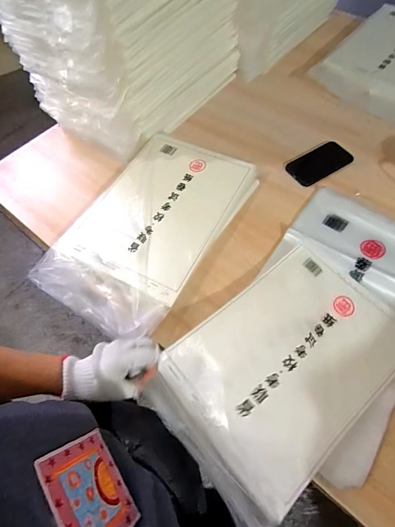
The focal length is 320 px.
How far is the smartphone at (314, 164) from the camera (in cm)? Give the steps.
Edge pixels: (292, 178), (345, 149)
Actual span across the view ≈ 14.0 cm
Apparent span = √((345 − 292)² + (178 − 149)²) = 60 px
Depth = focal length × actual span / apparent span = 320 × 14.0 / 60 = 74.7 cm
